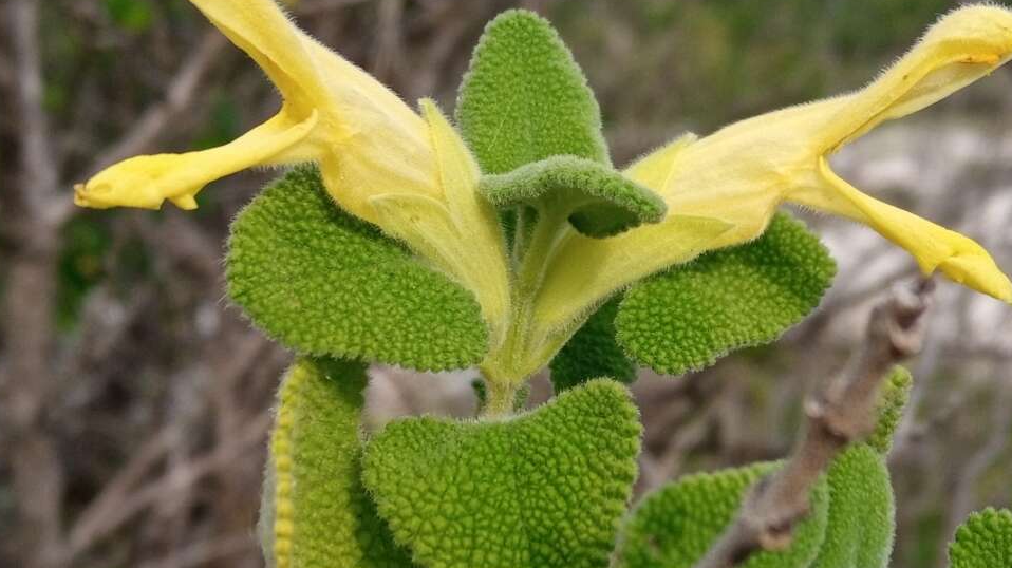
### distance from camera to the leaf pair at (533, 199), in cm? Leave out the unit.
11.2

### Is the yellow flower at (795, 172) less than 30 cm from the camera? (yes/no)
Yes.

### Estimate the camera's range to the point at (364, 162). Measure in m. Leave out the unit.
0.115

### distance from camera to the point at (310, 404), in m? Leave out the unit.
0.109

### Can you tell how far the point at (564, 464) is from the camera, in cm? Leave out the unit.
10.3

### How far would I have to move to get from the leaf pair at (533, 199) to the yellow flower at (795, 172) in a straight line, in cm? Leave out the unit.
1.9

